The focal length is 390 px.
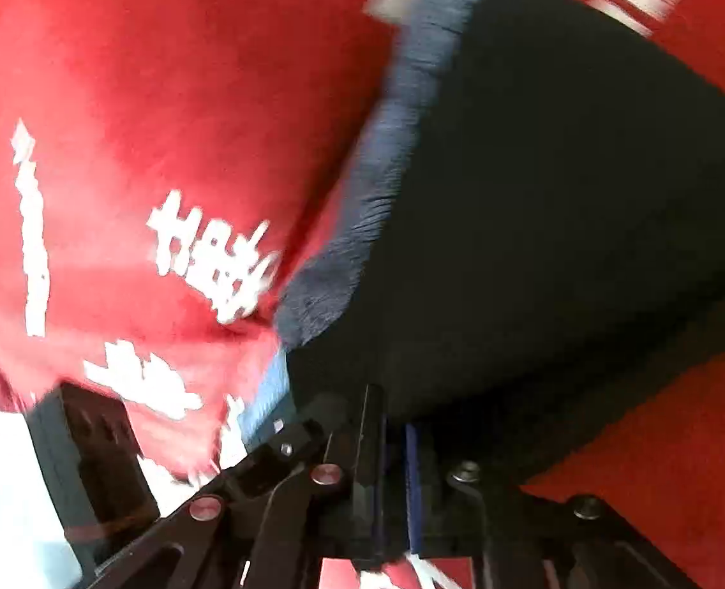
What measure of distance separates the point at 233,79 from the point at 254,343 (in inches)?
14.54

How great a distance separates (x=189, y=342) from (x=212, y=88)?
1.076 ft

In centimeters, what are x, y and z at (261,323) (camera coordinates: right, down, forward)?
(-11.6, 3.3, 43.9)

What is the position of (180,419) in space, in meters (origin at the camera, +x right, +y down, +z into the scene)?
(-0.348, 0.235, 0.663)

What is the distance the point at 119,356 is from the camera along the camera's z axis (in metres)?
0.483

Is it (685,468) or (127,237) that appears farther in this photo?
(127,237)

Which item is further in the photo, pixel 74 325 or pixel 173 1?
pixel 74 325

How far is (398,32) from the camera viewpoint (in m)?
0.193

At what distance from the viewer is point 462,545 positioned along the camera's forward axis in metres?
0.063

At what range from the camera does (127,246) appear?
35.1 centimetres

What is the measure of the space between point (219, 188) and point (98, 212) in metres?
0.143

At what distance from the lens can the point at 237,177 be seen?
0.891 feet

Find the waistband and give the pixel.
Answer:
(388, 169)

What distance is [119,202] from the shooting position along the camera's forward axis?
29.8cm

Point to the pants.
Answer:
(561, 214)

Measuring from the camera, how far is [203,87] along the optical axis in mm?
215

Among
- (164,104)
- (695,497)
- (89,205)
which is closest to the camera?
(695,497)

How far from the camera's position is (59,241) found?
0.338 m
